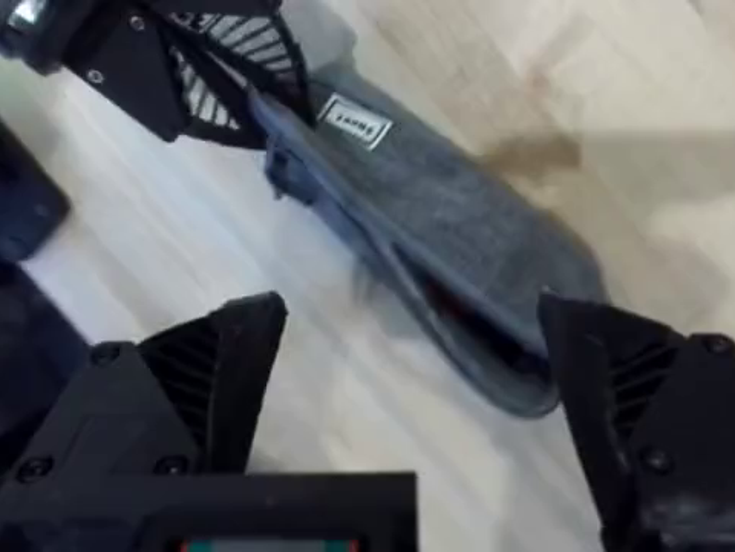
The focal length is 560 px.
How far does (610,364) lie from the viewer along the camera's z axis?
13.4 cm

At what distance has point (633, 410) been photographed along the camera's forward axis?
12.1 centimetres

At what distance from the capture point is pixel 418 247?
0.250 m

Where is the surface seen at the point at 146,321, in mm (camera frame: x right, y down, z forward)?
(-161, 33, 422)

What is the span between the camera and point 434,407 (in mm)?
375

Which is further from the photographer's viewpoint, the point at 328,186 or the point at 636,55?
the point at 636,55

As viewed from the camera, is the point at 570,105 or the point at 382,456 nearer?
the point at 570,105

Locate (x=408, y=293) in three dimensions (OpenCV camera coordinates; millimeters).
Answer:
(19, 8, 263)

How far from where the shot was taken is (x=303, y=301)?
38.2cm

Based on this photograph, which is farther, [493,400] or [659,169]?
[659,169]

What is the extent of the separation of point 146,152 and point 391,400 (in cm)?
23.6

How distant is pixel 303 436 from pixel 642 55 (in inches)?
12.83

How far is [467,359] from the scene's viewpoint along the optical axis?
26.5cm

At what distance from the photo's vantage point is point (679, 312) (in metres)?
0.315

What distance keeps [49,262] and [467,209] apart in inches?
12.84

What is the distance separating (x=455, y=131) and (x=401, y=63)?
0.050 metres

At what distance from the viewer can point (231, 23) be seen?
10.20 inches

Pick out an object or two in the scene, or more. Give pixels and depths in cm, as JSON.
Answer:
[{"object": "bag", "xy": [432, 215], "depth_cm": 26.3}]
